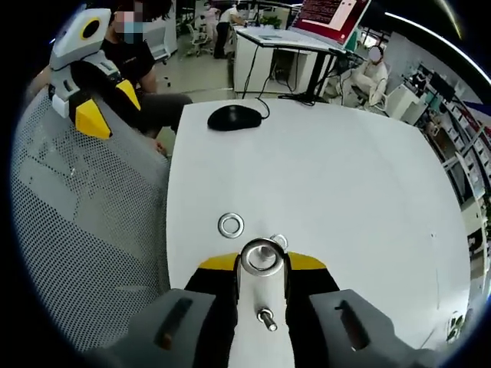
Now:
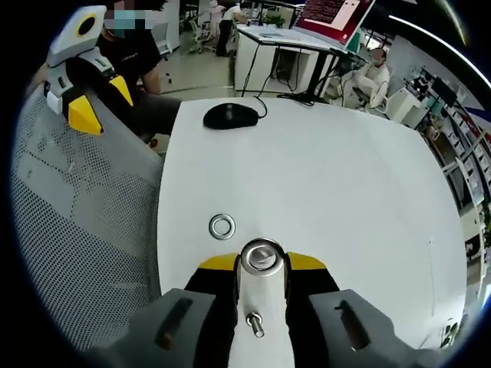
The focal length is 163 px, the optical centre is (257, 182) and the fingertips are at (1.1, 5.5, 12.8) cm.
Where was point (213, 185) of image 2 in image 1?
[220, 185]
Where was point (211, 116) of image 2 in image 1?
[215, 119]
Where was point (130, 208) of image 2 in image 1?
[136, 211]
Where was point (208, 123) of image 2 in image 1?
[212, 125]
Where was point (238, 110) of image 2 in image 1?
[242, 112]
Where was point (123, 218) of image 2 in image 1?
[129, 222]
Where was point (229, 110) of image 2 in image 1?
[233, 111]
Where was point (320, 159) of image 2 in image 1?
[323, 157]
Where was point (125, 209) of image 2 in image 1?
[131, 213]
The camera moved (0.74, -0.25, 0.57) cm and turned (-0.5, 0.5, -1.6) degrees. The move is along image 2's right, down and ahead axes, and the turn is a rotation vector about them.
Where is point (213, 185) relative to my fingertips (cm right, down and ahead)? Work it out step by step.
Match in image 1: (220, 185)
Lens distortion: small
Without the rotation = (220, 185) rotated by (0.5, -0.5, 1.6) degrees = (218, 183)
Disparity in x = 218 - 213 = 5 px, too small to triangulate
Depth by eye ≈ 24.2 cm
Right of the camera = (x - centre x) * depth / focal length = (213 - 257) * 24.2 / 163 = -6.5 cm
Down from the camera = (y - centre y) * depth / focal length = (185 - 182) * 24.2 / 163 = 0.4 cm
Offset = (right, down, depth) - fingertips = (-6.5, 0.4, 24.2) - (1.1, 5.5, 12.8) = (-7.6, -5.1, 11.4) cm
Would the fingertips close on that exact spot? no
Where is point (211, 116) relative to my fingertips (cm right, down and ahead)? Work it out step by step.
Match in image 1: (215, 119)
Lens distortion: small
Without the rotation = (215, 119) rotated by (0.5, -0.5, 1.6) degrees = (215, 116)
Disparity in x = 215 - 211 = 4 px, too small to triangulate
Depth by eye ≈ 28.9 cm
Right of the camera ≈ -8.9 cm
Down from the camera ≈ -12.7 cm
Offset = (right, down, depth) - fingertips = (-8.9, -12.7, 28.9) - (1.1, 5.5, 12.8) = (-10.0, -18.2, 16.1) cm
Would the fingertips close on that exact spot? no
